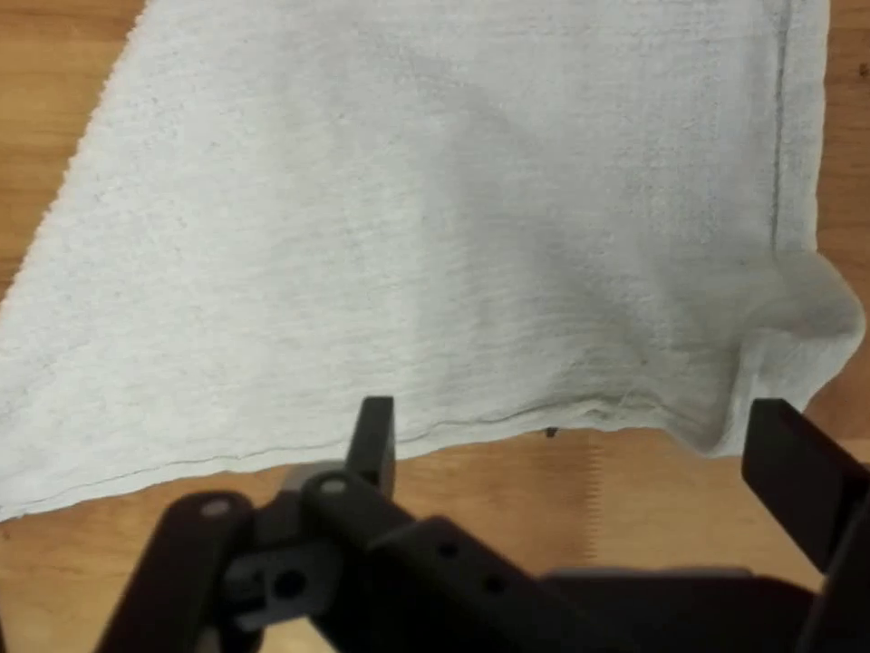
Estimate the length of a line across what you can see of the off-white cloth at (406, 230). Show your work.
Real span ≈ 29.4 cm
Opposite edges: (22, 267), (814, 191)
Apparent span = √((814 − 22)² + (267 − 191)²) = 796 px
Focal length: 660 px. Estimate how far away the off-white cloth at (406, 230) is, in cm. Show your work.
Depth = focal length × real span ÷ apparent span = 660 × 29.4 ÷ 796 = 24.4 cm
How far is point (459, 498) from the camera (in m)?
0.28
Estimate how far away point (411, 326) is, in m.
0.26
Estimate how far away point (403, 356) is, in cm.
26.1
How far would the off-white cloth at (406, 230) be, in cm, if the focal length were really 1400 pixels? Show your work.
Depth = focal length × real span ÷ apparent span = 1400 × 29.4 ÷ 796 = 51.7 cm
